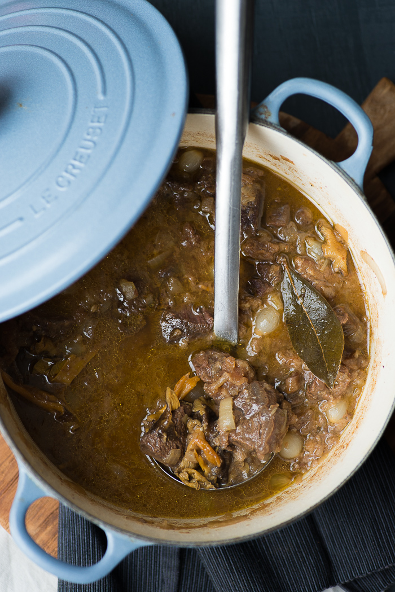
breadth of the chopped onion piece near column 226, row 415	0.8 centimeters
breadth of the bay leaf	3.1 centimeters
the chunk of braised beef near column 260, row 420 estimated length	4.6 centimeters
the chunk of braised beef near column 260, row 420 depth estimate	35.6 centimeters
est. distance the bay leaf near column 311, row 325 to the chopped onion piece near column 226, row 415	7.6 centimeters
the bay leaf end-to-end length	8.6 centimeters
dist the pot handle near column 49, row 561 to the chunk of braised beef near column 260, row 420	13.9 centimeters
